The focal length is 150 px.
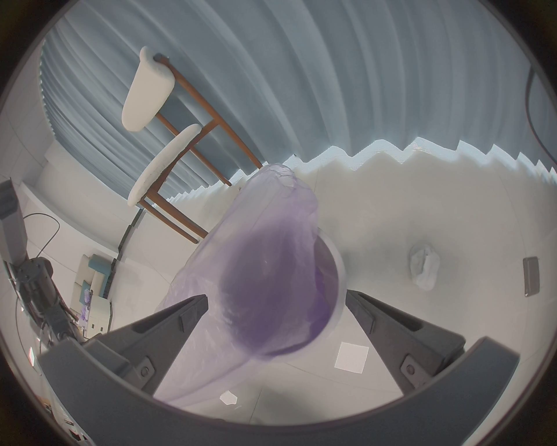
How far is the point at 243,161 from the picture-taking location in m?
0.807

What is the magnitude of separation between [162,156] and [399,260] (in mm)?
710

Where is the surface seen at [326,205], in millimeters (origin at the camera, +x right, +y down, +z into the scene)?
(180, -68, 541)

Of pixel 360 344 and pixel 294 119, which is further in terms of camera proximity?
pixel 294 119

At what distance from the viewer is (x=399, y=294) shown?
28.9 cm

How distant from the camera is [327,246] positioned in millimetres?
206

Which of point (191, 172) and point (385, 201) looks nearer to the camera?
point (385, 201)

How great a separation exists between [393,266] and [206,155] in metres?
1.022

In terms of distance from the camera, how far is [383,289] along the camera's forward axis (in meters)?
0.317

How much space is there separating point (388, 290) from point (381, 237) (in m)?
0.149

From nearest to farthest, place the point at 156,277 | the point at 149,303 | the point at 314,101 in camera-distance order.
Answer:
the point at 314,101 → the point at 149,303 → the point at 156,277

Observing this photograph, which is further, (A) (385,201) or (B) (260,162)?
(B) (260,162)

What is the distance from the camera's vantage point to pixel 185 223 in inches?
17.35

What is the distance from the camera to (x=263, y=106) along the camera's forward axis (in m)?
0.537

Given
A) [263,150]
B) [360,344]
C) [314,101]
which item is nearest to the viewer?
[360,344]

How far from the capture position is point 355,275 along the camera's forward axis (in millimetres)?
372

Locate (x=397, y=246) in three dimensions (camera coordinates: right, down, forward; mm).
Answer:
(333, 64, 349)

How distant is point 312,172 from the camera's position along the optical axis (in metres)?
0.674

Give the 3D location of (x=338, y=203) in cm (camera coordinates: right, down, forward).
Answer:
(22.1, -7.4, 51.9)

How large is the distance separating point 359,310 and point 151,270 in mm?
1538

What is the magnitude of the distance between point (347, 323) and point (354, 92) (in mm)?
689

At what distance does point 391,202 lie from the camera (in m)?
0.417

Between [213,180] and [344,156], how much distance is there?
87.8 cm
